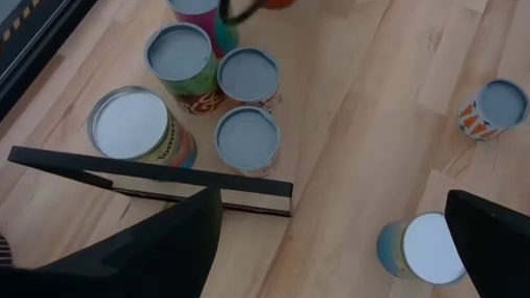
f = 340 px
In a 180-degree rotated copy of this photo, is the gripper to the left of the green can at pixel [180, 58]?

Yes

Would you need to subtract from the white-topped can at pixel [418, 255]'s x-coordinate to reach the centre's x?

Yes

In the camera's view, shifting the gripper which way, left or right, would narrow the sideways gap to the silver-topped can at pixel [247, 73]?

Left

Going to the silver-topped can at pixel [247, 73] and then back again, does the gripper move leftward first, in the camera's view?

Yes

